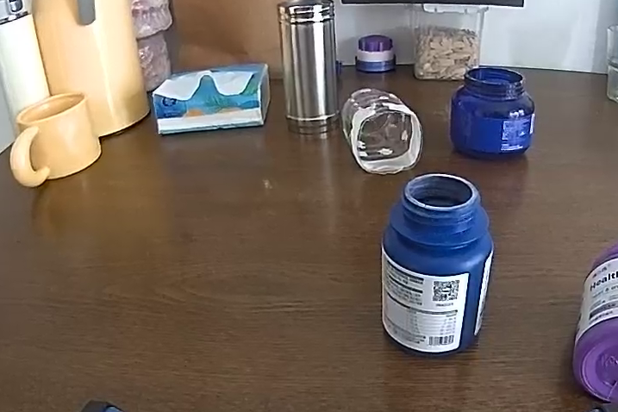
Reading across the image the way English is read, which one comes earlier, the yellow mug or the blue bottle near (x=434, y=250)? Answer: the yellow mug
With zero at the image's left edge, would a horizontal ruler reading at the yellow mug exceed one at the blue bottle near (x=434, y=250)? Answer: no
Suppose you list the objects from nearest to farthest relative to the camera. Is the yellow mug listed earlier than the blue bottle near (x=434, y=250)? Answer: no
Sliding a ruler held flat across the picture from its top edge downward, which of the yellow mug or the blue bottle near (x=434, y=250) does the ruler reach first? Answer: the yellow mug
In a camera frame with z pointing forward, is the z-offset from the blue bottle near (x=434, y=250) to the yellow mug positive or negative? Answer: positive
